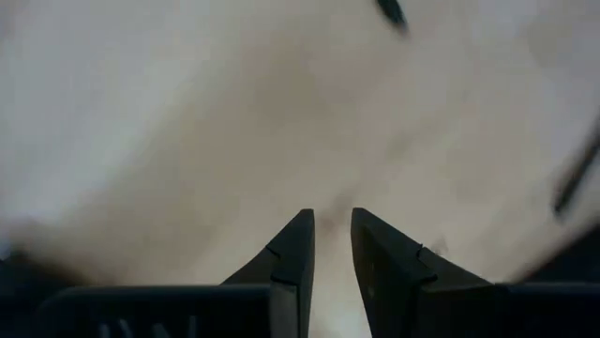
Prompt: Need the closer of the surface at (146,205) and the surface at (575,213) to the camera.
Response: The surface at (146,205).

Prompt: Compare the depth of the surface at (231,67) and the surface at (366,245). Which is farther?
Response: The surface at (231,67).

